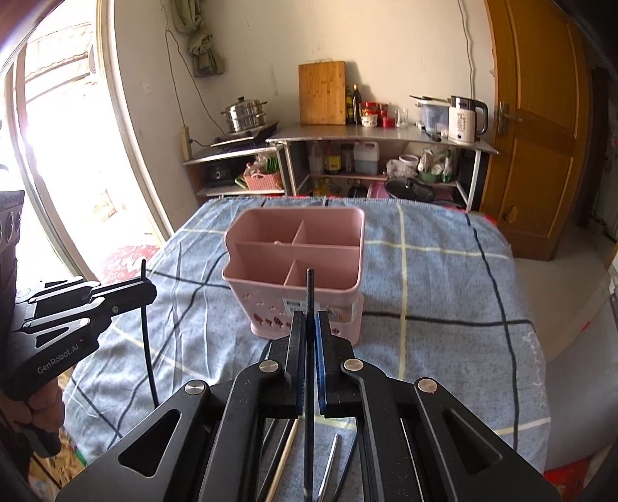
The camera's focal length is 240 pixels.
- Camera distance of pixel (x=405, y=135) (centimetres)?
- It's about 100.7 centimetres away.
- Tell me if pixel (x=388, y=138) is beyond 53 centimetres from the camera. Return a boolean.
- True
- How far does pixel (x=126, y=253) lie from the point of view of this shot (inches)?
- Close to 73.7 inches.
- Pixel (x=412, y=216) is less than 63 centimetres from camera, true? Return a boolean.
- True
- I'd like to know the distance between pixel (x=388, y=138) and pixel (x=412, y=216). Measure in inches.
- Close to 28.2 inches.
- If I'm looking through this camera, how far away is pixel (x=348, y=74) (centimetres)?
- About 113.4 centimetres.
